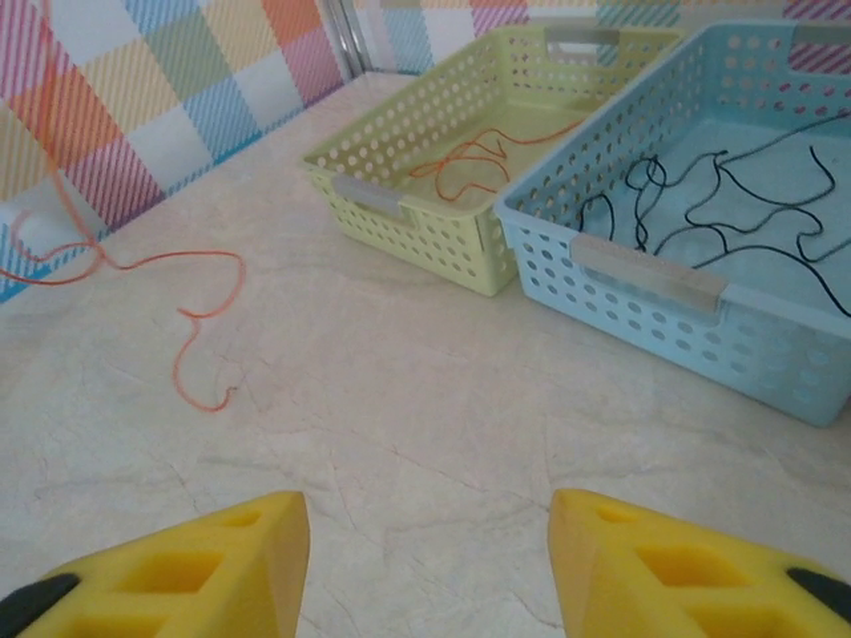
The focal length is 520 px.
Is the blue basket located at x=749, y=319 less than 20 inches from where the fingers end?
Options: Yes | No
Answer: Yes
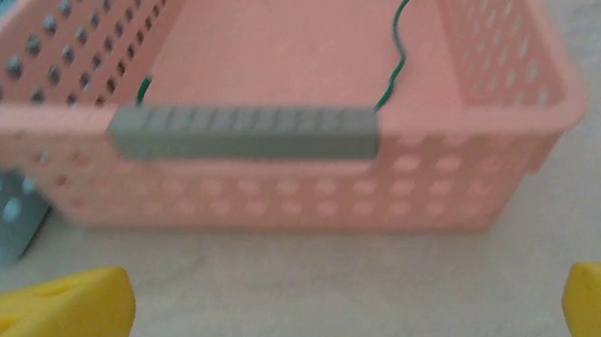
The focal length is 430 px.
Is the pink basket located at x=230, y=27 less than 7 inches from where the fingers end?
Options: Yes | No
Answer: No
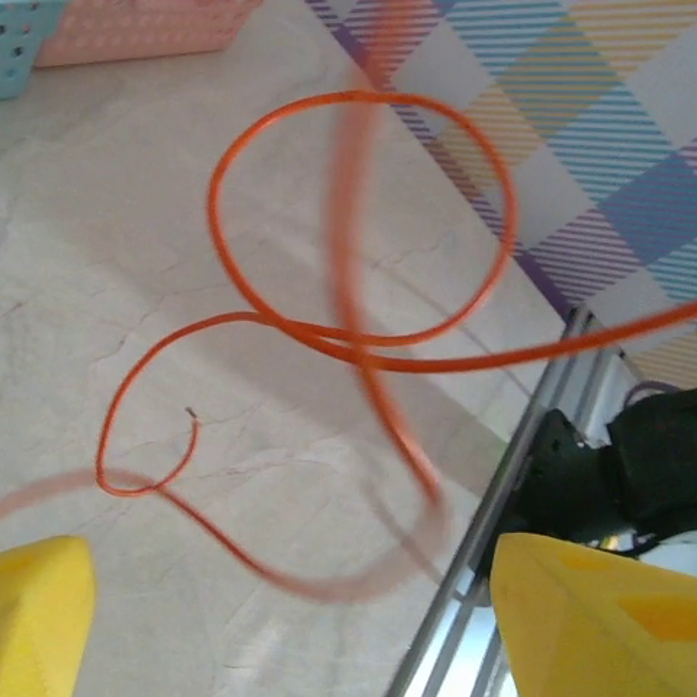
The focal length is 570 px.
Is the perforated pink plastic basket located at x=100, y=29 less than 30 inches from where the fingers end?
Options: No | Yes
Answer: Yes
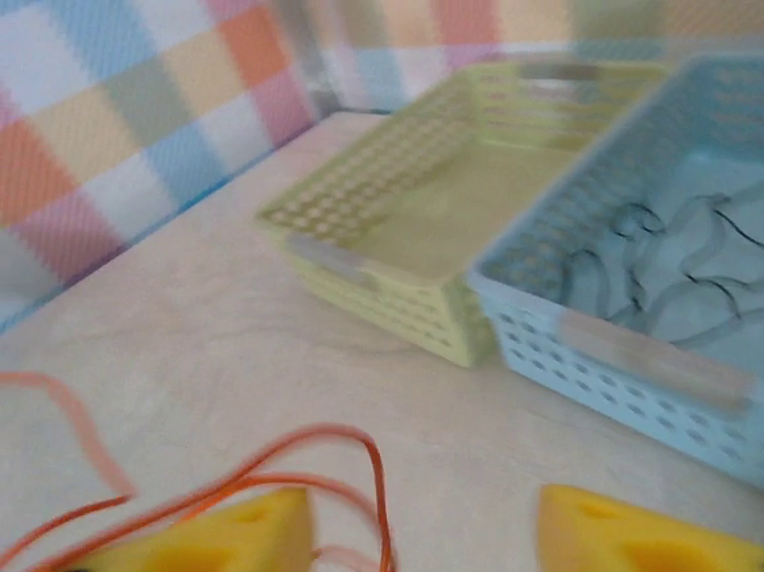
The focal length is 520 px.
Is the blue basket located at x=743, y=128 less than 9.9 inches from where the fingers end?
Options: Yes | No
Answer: No
